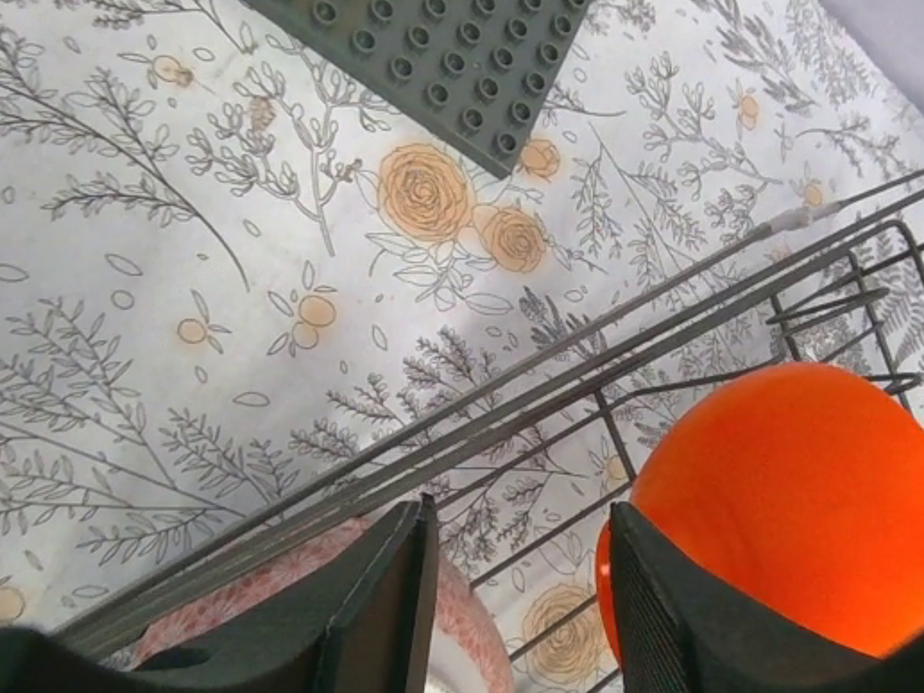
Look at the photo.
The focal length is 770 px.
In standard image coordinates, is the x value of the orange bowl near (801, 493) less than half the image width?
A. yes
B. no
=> B. no
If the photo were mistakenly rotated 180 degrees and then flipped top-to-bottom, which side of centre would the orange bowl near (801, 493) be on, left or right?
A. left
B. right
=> A. left
